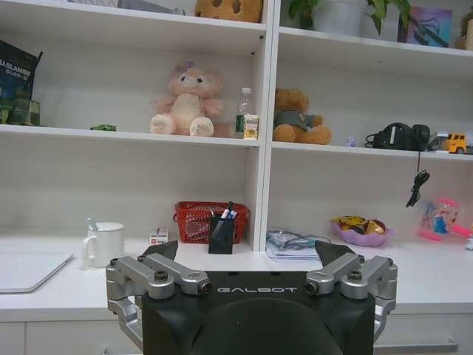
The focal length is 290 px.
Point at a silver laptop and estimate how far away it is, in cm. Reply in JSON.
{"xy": [29, 270], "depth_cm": 65.0}
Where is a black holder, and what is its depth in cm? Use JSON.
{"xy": [220, 231], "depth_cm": 86.1}
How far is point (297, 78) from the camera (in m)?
1.131
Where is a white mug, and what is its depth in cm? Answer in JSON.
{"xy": [104, 242], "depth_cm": 71.0}
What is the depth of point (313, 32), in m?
0.886
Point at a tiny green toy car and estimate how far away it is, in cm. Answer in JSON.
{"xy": [104, 128], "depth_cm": 88.1}
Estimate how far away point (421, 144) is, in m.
0.991
